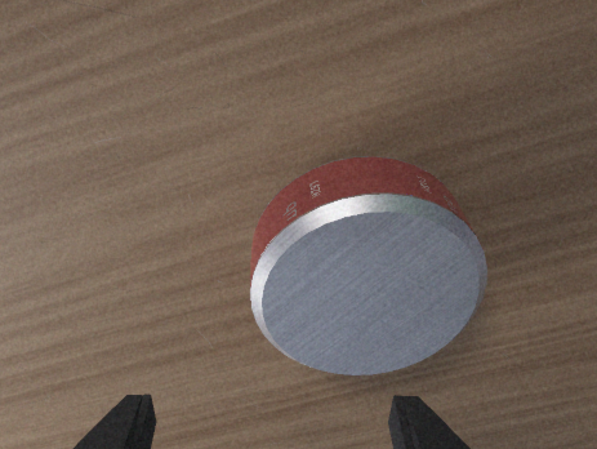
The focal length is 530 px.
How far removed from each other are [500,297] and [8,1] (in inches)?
8.60

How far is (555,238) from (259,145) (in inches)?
5.00

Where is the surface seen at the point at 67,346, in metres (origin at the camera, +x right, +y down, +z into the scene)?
(-0.109, 0.057, 0.242)

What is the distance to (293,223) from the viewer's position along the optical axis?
17.4 centimetres

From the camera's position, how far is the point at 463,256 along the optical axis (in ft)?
0.593

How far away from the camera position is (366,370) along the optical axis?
21.0 centimetres

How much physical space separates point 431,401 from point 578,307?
0.086 metres

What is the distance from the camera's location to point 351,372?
21.0 centimetres

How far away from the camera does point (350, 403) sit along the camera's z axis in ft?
0.903

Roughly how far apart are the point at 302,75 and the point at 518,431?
0.235 metres

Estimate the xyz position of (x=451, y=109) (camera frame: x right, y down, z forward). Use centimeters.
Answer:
(5.3, -4.0, 18.9)

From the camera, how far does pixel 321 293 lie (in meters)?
0.186

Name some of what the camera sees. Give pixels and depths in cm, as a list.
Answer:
- can (364, 267): 18.1 cm

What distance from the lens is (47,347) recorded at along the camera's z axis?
0.794 ft

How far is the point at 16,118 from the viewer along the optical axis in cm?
18.1
